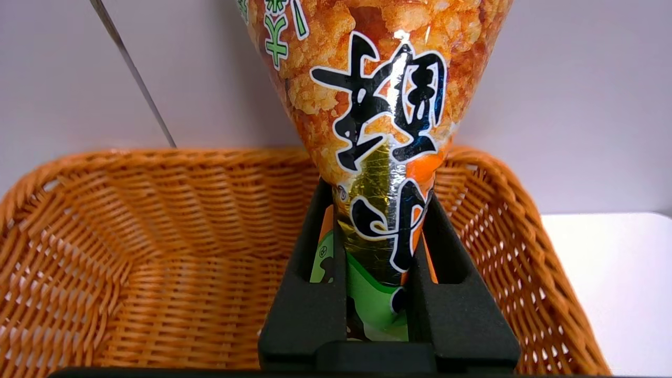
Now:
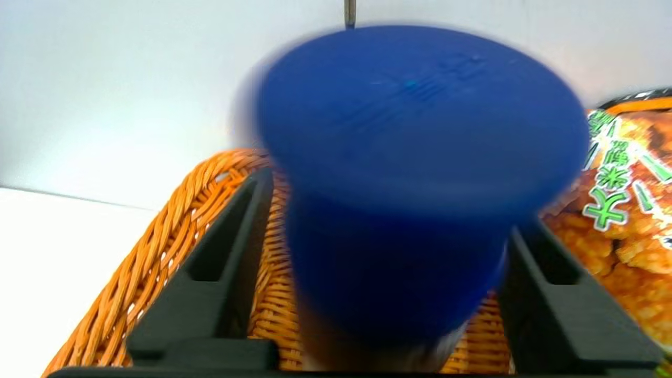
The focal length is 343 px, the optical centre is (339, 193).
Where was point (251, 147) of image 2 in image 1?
[80, 151]
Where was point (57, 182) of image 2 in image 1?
out of view
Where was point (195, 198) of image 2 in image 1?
[20, 209]
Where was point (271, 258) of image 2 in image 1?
[129, 250]
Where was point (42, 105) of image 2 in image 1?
out of view
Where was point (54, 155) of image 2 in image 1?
out of view
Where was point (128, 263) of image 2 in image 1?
out of view
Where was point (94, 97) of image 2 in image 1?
out of view
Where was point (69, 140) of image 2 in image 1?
out of view
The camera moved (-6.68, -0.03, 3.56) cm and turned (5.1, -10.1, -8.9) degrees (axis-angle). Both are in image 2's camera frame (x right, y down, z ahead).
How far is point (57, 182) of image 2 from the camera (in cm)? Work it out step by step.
Match in image 1: out of view, so can't triangulate
Depth ≈ 28.9 cm
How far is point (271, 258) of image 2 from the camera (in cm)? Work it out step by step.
Match in image 1: (129, 250)
Lens distortion: small
With the camera's turn undone = (129, 250) rotated by (-5.1, 10.1, 8.9) degrees = (194, 249)
Disparity in x = 194 - 271 = -77 px
Pixels from centre = 194 - 339 = -145 px
Depth = (focal length · move right - pixels from centre · move ahead) / disparity = (343 · (-6.68) - (-145) · 3.56) / (-77) = (-2291.24 - (-516.2)) / (-77) = -1775.04 / (-77) = 23.1 cm
